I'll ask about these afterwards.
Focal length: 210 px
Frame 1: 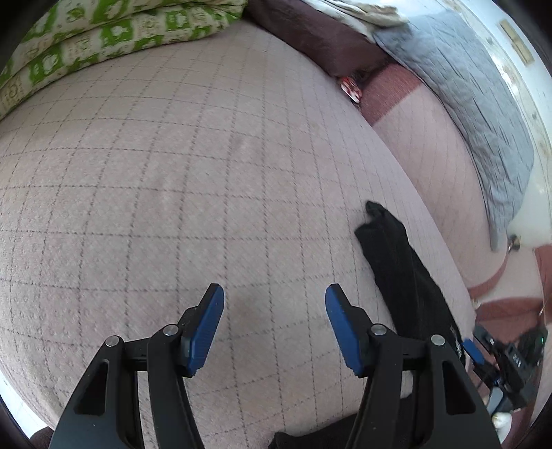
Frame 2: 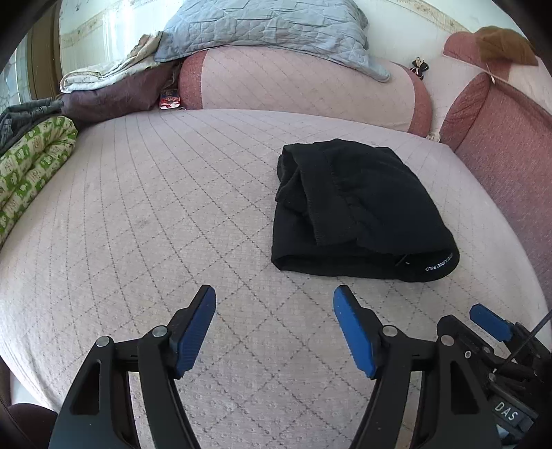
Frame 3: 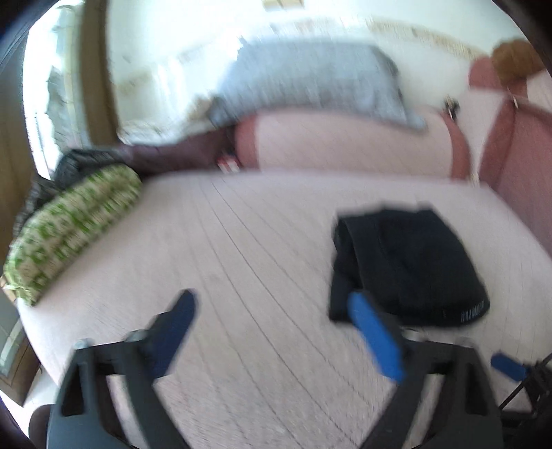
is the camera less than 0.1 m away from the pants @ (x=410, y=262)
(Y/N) N
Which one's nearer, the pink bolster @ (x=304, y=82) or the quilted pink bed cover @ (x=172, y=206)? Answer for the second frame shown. the quilted pink bed cover
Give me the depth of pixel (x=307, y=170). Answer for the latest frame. 0.597 m
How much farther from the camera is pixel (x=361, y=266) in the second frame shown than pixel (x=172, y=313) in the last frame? 0.086 m
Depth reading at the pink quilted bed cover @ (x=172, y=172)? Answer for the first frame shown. 0.137 m
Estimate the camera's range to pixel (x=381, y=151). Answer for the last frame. 0.521 m
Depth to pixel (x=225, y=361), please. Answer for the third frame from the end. 0.113 m
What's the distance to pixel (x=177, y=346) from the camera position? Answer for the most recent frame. 0.077 m
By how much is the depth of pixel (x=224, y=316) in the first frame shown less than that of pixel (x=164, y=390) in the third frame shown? 0.020 m
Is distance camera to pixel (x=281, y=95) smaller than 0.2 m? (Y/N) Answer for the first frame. N
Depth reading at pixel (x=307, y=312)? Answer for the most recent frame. 0.215 m
